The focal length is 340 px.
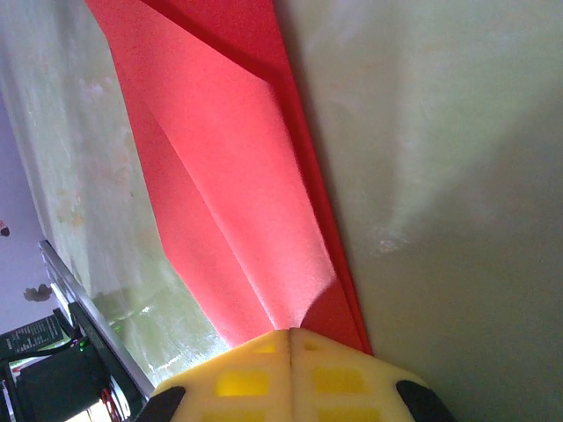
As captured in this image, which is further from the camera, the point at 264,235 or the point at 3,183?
the point at 3,183

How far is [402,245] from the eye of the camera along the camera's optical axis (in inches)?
2.48

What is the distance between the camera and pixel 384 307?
7.0 centimetres

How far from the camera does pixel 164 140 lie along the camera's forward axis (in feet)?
0.377

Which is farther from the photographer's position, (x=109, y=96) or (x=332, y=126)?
(x=109, y=96)

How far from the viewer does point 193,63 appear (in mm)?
86

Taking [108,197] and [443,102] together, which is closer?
[443,102]

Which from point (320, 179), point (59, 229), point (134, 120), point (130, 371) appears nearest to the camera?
point (320, 179)

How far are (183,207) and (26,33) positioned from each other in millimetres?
231

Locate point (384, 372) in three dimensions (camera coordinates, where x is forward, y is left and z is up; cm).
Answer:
(6.7, -2.0, -3.1)

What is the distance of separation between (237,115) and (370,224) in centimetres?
4.0

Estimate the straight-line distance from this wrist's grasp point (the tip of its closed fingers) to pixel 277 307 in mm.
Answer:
11

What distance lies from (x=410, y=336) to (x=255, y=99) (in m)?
0.058

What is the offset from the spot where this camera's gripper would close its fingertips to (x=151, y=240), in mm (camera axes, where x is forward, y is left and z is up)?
(68, 64, 23)

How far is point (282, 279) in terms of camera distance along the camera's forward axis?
8.7 centimetres

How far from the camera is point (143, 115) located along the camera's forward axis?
123 millimetres

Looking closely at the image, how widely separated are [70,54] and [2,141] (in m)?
0.439

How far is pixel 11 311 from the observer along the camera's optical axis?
0.559 metres

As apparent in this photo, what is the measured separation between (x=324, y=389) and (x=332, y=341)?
0.013m

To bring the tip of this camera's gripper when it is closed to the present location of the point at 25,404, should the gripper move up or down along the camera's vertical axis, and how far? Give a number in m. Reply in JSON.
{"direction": "down", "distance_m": 0.131}

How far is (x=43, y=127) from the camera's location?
289 mm

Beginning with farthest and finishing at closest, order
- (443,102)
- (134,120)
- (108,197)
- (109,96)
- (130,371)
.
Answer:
1. (130,371)
2. (108,197)
3. (109,96)
4. (134,120)
5. (443,102)

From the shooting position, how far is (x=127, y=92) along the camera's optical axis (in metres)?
0.130

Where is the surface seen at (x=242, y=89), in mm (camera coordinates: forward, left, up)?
(76, 9, 27)

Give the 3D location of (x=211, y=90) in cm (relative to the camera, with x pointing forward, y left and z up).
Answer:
(8.4, 1.8, 3.0)

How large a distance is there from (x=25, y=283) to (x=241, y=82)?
0.660 meters

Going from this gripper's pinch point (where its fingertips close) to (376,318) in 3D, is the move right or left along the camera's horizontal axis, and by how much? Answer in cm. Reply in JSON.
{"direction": "right", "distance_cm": 1.8}
